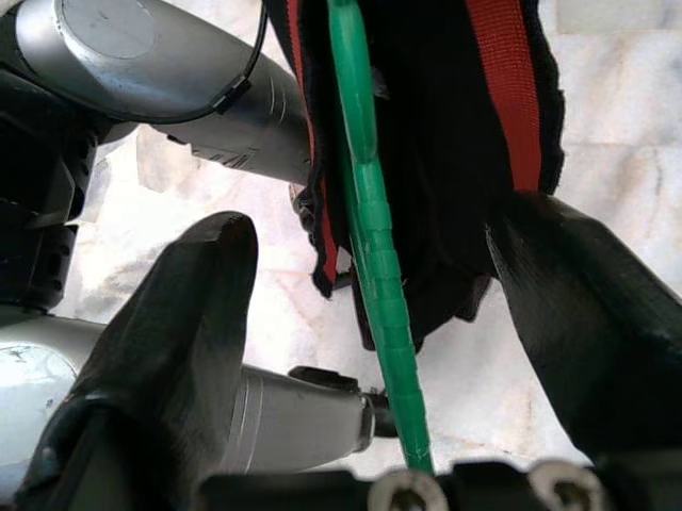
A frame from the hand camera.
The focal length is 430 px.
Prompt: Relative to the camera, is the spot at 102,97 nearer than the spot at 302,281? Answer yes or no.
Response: yes

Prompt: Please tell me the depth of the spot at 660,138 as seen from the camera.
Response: 80.3 centimetres

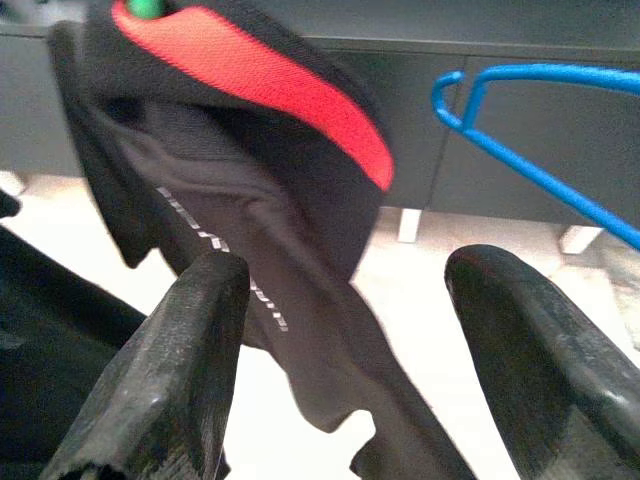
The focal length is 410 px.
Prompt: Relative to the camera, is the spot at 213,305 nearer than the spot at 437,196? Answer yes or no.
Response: yes

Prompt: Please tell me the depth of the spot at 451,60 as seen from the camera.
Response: 47.1 centimetres

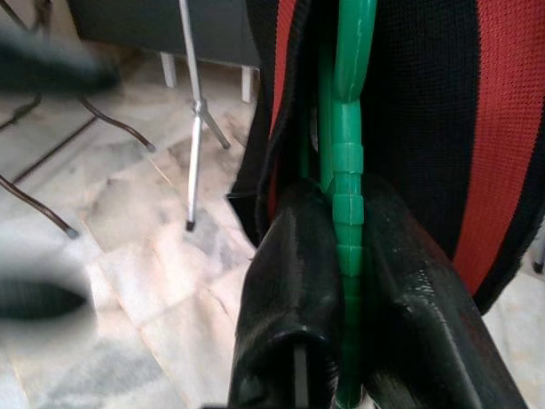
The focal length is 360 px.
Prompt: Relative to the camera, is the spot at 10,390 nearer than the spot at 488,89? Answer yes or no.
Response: no

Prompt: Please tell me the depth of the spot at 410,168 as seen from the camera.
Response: 9.1 centimetres

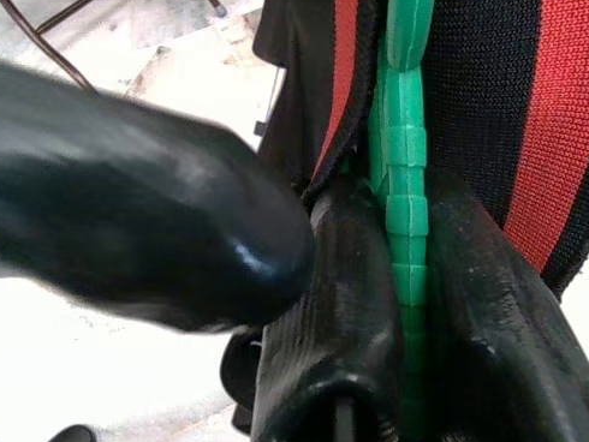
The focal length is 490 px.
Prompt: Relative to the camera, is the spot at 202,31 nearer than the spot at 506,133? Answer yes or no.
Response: no

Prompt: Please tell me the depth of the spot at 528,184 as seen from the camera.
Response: 8.9 centimetres

